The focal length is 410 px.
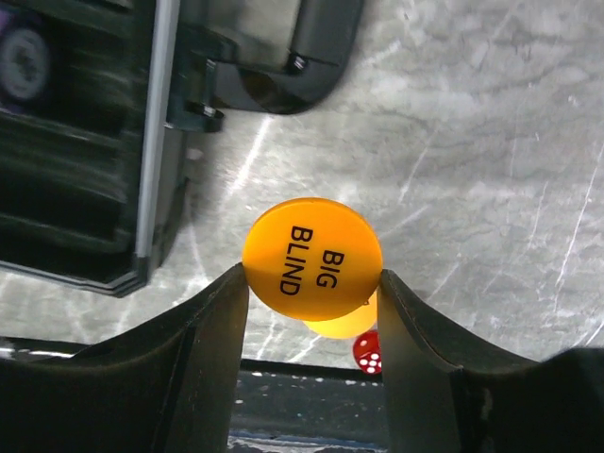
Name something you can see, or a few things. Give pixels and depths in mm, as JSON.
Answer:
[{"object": "orange BIG BLIND disc", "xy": [312, 250], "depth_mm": 136}]

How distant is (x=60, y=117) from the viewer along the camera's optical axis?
0.178 m

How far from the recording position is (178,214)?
206 mm

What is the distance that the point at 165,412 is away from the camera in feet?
0.236

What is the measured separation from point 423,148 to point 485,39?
0.177ft

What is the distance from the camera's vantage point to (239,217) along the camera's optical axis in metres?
0.221

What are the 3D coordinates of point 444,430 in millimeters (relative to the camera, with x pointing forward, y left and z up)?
(59, -21, -30)

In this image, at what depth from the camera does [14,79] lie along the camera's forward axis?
16.0cm

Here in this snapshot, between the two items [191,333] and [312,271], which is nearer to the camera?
[191,333]

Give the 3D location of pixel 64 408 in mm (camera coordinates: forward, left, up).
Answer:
(50, 28, -22)

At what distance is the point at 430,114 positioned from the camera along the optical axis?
188 mm

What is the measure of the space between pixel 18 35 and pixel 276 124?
0.103 m

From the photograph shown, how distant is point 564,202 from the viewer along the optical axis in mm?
201

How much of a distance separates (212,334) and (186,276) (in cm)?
14.8

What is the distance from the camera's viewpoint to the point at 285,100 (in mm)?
166

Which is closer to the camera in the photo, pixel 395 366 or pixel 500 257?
pixel 395 366

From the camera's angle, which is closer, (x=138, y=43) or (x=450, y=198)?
(x=138, y=43)
